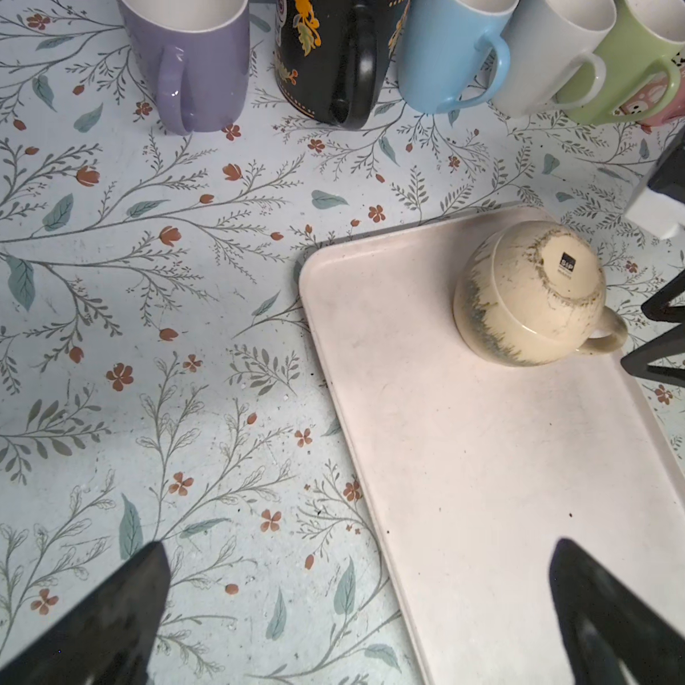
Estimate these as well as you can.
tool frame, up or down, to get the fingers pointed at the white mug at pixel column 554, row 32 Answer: Up.
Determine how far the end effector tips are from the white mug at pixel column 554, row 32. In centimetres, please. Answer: About 42.1 centimeters.
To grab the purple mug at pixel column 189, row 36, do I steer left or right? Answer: Left.
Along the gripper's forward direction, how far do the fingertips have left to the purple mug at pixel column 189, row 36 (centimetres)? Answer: About 24.6 centimeters.
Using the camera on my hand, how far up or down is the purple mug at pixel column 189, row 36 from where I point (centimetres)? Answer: Up: 14.2 centimeters.
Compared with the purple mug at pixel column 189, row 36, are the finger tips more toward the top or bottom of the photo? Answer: Bottom.
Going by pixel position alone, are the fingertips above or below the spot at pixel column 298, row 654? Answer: Above.
